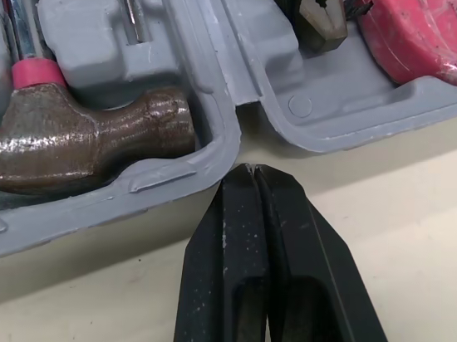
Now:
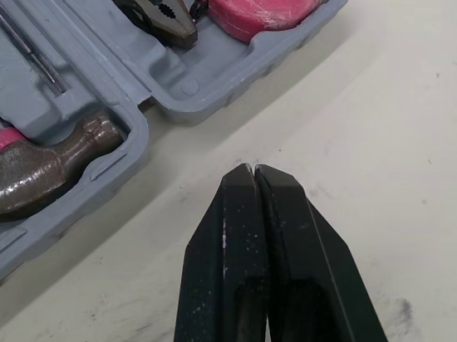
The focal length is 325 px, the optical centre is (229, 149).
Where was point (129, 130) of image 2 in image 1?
[210, 138]
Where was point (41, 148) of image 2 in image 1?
[81, 110]
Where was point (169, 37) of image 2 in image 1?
[303, 30]
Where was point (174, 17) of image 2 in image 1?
[324, 6]
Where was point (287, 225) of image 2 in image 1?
on the gripper
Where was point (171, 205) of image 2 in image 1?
hidden
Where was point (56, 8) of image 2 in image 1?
out of view
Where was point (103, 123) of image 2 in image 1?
[179, 111]
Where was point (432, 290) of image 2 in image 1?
out of view
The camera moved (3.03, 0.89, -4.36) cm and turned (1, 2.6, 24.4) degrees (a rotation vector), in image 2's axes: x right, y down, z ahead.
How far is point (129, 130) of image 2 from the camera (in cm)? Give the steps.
Same point in image 1: (210, 138)
Lens distortion: small
With the camera's turn undone = (210, 138) rotated by (-1, -2.6, -24.4) degrees = (194, 155)
Disparity in x = 194 − 129 = 65 px
Pixels from centre = 194 − 229 = -35 px
Depth = (focal length × move right − pixels from centre × move ahead) / disparity = (325 × 3.03 − (-35) × (-4.36)) / 65 = (984.75 − 152.6) / 65 = 832.15 / 65 = 12.8 cm
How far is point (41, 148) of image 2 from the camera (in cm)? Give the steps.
Same point in image 1: (81, 110)
Lens distortion: small
With the camera's turn undone = (81, 110) rotated by (-1, -2.6, -24.4) degrees = (61, 184)
Disparity in y = 184 − 148 = 36 px
Pixels from centre = 184 − 149 = 35 px
Depth = (focal length × move down − pixels from centre × move ahead) / disparity = (325 × 0.89 − 35 × (-4.36)) / 36 = (289.25 − (-152.6)) / 36 = 441.85 / 36 = 12.3 cm
